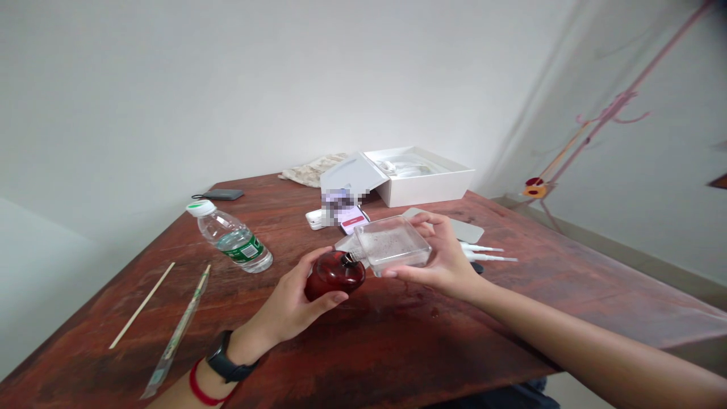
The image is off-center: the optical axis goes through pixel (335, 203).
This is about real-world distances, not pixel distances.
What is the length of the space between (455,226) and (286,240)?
1.303 ft

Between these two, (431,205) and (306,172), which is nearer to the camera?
(431,205)

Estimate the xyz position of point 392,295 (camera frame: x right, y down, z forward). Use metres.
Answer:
(0.095, 0.205, 0.297)

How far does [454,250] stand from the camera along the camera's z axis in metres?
0.20

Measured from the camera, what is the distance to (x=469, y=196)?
0.52 meters

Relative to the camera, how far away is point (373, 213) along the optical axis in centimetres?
51.4

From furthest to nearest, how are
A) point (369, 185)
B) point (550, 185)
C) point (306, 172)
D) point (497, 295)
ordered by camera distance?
point (550, 185) > point (306, 172) > point (369, 185) > point (497, 295)

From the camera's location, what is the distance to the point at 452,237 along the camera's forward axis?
20.6cm

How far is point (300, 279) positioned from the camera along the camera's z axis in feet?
0.77

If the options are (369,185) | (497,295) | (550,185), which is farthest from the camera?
(550,185)

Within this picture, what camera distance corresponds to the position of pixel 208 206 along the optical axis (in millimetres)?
259

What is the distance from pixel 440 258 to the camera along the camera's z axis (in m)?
0.20

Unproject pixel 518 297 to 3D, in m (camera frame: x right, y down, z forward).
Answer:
(0.208, 0.141, 0.202)

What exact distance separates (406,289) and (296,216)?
373 millimetres

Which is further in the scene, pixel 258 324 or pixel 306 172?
pixel 306 172

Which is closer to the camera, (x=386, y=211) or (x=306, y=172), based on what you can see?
(x=386, y=211)

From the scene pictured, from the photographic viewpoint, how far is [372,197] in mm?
562

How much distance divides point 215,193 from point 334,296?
29.30 inches

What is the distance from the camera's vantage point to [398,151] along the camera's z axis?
2.306ft

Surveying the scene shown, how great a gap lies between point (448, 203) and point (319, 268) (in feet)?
1.49

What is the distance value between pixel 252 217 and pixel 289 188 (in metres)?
0.24

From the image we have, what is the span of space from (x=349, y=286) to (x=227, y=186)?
2.758 feet

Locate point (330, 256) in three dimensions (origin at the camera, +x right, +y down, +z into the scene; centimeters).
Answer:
(-0.8, 9.6, 24.4)
